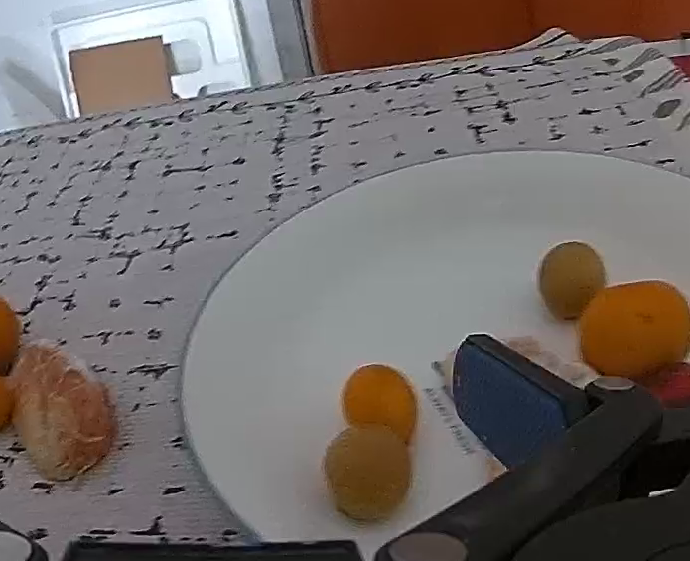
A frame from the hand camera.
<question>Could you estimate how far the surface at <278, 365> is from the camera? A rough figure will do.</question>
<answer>0.25 m</answer>
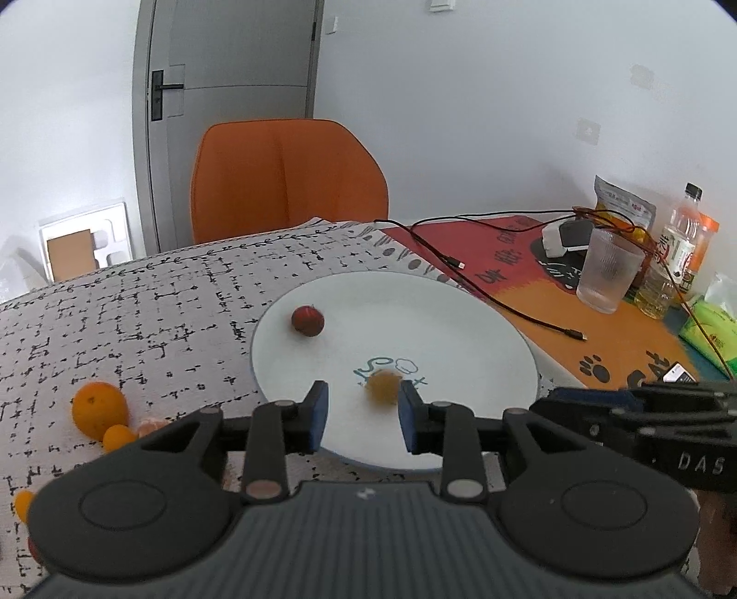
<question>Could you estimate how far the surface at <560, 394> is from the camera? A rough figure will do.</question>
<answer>0.15 m</answer>
